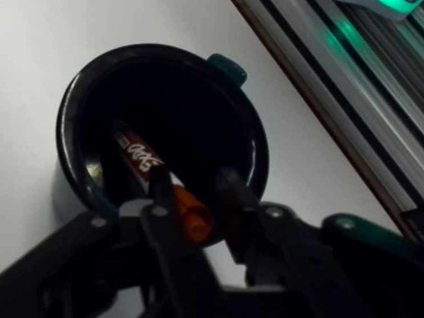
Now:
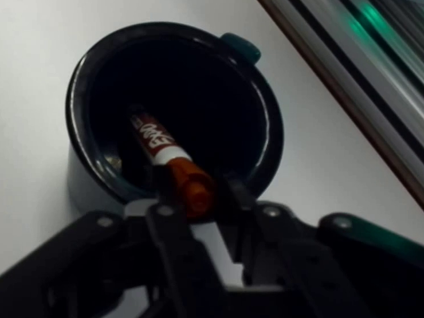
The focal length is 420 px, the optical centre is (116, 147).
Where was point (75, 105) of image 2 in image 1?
[66, 130]
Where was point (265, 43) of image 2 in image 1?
[247, 55]
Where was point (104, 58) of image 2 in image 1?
[95, 80]
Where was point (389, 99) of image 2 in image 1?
[364, 113]
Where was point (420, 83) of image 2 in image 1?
[392, 98]
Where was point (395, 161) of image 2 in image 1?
[367, 172]
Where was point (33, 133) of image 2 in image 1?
[18, 146]
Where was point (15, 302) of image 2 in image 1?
on the gripper
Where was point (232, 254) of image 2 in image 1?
on the gripper
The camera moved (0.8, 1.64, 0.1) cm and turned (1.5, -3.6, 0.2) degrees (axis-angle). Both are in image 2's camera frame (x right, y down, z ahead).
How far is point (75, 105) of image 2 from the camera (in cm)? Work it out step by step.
Match in image 1: (66, 130)
Lens distortion: small
Without the rotation = (66, 130) rotated by (-1.5, 3.6, -0.2) degrees = (93, 141)
Parallax in y = 141 - 105 = 36 px
Pixels from centre = 141 - 147 = -6 px
Depth = (focal length * move down - pixels from centre * move ahead) / parallax = (420 * 1.64 - (-6) * 0.1) / 36 = (688.8 - (-0.6)) / 36 = 689.4 / 36 = 19.1 cm
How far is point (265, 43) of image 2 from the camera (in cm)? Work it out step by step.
Match in image 1: (247, 55)
Lens distortion: small
Without the rotation = (247, 55) rotated by (-1.5, 3.6, -0.2) degrees = (275, 64)
Parallax in y = 64 - 43 = 21 px
Pixels from centre = 64 - 147 = -83 px
Depth = (focal length * move down - pixels from centre * move ahead) / parallax = (420 * 1.64 - (-83) * 0.1) / 21 = (688.8 - (-8.3)) / 21 = 697.1 / 21 = 33.2 cm
